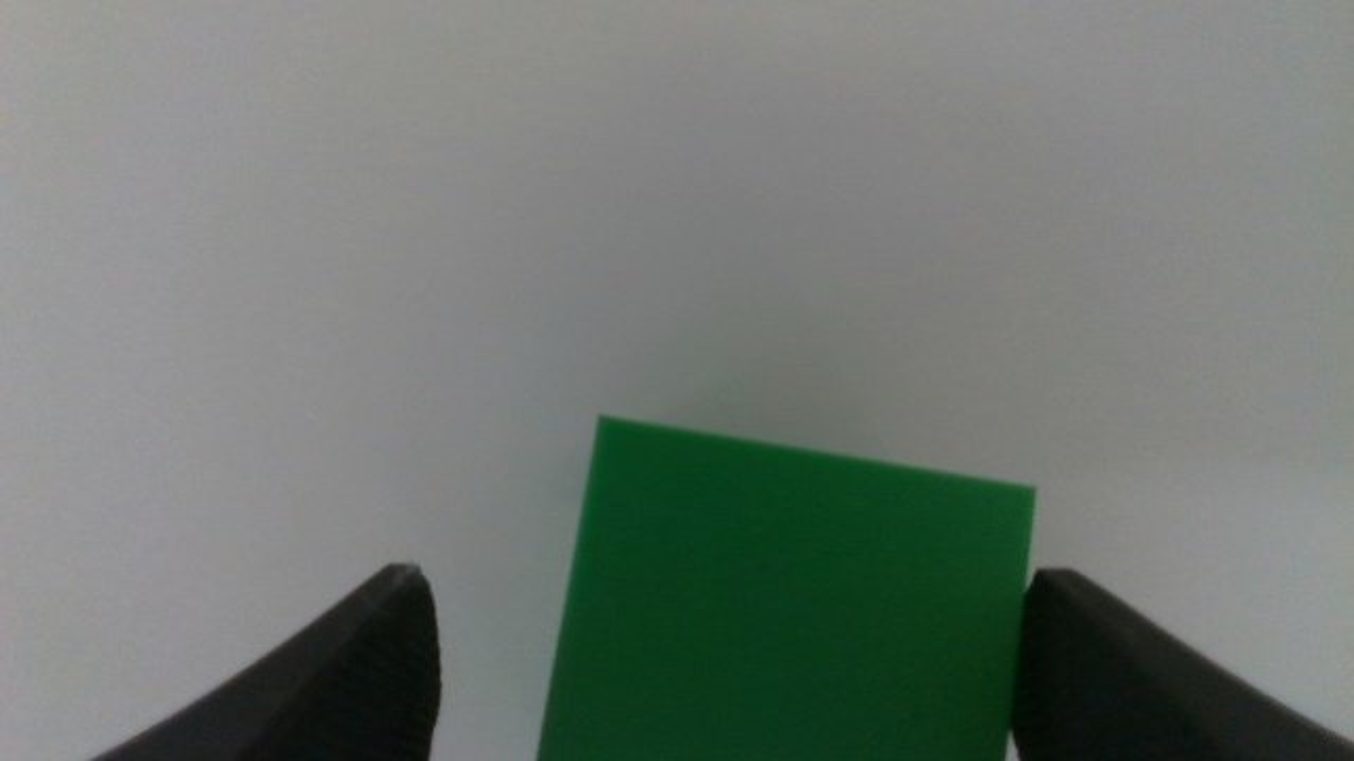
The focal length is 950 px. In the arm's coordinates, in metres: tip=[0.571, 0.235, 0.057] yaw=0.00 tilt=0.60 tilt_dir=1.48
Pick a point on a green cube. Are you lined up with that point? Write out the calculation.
Green cube: pixel (783, 592)
Going straight down, the gripper lands at: (722, 642)
Offset right in the picture ≈ 0.007 m
Offset up in the picture ≈ 0.005 m
Picture right, in the arm's axes = (cos(yaw), sin(yaw)) = (cos(0.00), sin(0.00)) = (1.000, 0.000)
Picture up, in the arm's axes = (-sin(yaw), cos(yaw)) = (0.000, 1.000)
Move = offset right × picture right + offset up × picture up = 0.007 × (1.000, 0.000) + 0.005 × (0.000, 1.000) = (0.007, 0.005) m
New position = tip + move = (0.571, 0.235) + (0.007, 0.005) = (0.578, 0.240) m
Length of the move = √(0.007² + 0.005²) = 0.009 m
Lined up (within 0.02 m)? 0.009 < 0.02, so yes
